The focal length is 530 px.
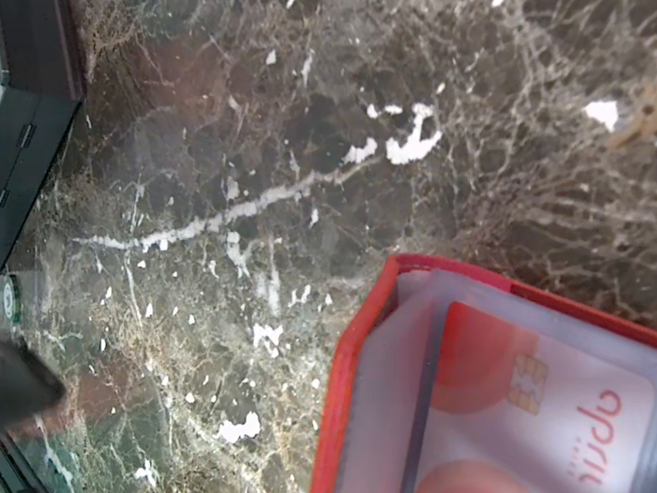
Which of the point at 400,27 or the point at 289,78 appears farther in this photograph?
the point at 289,78

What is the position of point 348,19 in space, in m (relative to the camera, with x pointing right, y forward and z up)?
(0.008, 0.176, 0.066)

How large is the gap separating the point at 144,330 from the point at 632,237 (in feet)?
0.847

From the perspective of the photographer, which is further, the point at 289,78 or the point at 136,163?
the point at 136,163

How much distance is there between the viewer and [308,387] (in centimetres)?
19.1

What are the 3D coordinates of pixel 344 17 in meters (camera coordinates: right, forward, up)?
(0.007, 0.178, 0.067)

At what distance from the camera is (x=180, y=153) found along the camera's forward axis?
26.9 centimetres

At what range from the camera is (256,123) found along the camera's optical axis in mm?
218

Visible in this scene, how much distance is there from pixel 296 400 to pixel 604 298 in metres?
0.122

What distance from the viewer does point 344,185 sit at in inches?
6.93

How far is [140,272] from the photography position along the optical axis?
30.6 cm

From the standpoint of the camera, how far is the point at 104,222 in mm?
345

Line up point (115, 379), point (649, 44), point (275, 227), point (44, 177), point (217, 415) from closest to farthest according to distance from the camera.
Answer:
point (649, 44) → point (275, 227) → point (217, 415) → point (115, 379) → point (44, 177)

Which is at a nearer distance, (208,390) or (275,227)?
(275,227)

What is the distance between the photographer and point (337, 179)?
7.07 inches

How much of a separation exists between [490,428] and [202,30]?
20.7 centimetres

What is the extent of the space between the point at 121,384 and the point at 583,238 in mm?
285

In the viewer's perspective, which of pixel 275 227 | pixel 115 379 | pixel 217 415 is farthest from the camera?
pixel 115 379

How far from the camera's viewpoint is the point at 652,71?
9.9cm

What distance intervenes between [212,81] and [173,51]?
0.040 meters

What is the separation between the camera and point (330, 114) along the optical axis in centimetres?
18.3

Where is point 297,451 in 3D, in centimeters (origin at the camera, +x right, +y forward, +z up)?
(-0.9, 19.6, -6.9)

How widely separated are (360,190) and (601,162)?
79mm
